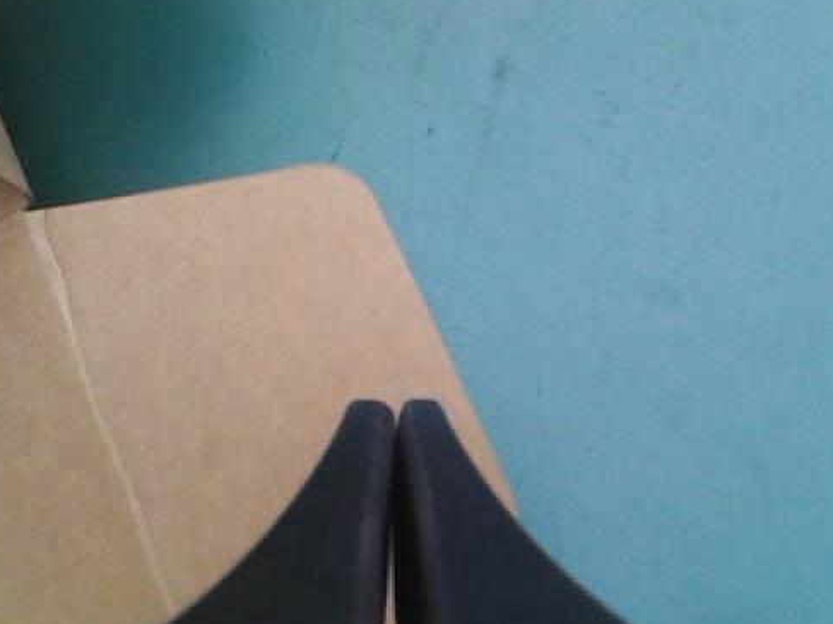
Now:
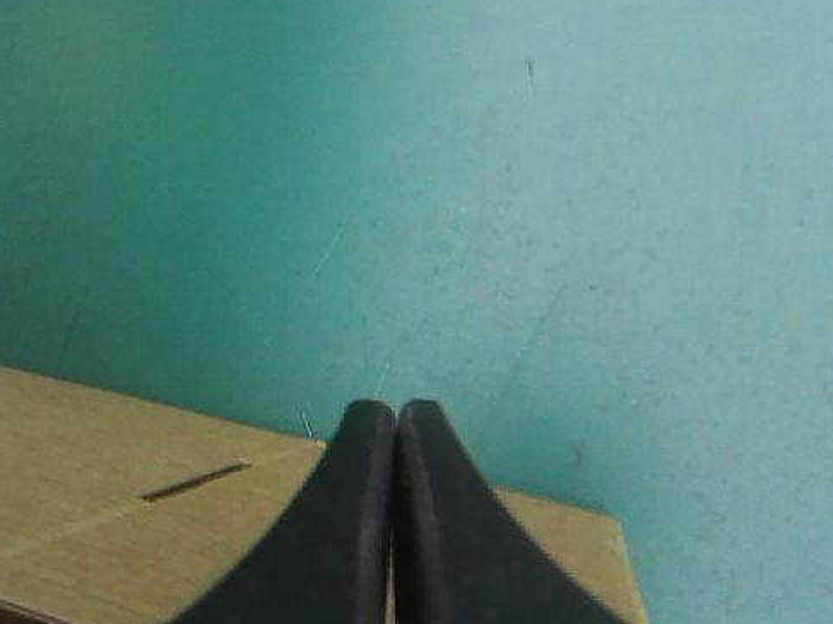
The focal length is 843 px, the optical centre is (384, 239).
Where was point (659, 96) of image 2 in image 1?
out of view
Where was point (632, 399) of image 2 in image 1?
[543, 15]
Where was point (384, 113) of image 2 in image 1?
out of view
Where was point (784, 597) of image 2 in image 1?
[669, 156]
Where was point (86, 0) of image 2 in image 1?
out of view
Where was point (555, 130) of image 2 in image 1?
out of view
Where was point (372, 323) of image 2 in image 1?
out of view
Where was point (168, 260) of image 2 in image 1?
out of view
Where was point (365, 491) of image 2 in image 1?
on the gripper
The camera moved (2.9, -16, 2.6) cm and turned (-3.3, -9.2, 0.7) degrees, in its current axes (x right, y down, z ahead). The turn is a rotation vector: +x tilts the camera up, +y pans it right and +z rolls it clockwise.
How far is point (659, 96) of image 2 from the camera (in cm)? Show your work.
Same point in image 1: out of view, so can't triangulate
Depth by eye ≈ 30.7 cm
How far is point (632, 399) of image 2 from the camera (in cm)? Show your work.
Same point in image 1: (543, 15)
Lens distortion: small
Without the rotation = (543, 15) rotated by (3.3, 9.2, -0.7) degrees = (690, -52)
Parallax in y = -52 - 399 = -451 px
Pixels from centre = -52 - 239 = -291 px
Depth = (focal length · move down - pixels from centre · move ahead) / parallax = (843 · (-16) - (-291) · 2.6) / (-451) = (-13488 - (-756.6)) / (-451) = -12731.4 / (-451) = 28.2 cm
